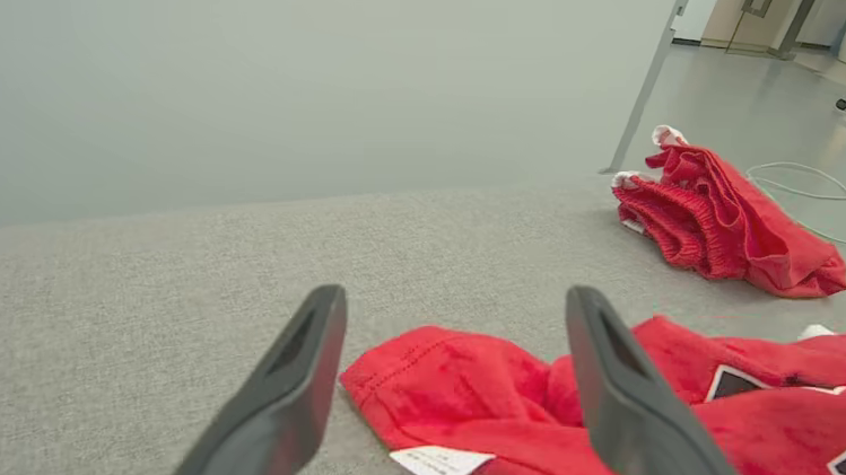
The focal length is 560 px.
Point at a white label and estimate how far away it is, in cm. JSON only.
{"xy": [438, 464], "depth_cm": 19.7}
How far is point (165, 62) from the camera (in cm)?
53.0
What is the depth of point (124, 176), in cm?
57.5
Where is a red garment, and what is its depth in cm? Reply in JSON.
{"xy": [724, 232], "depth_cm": 36.9}
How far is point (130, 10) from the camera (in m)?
0.492
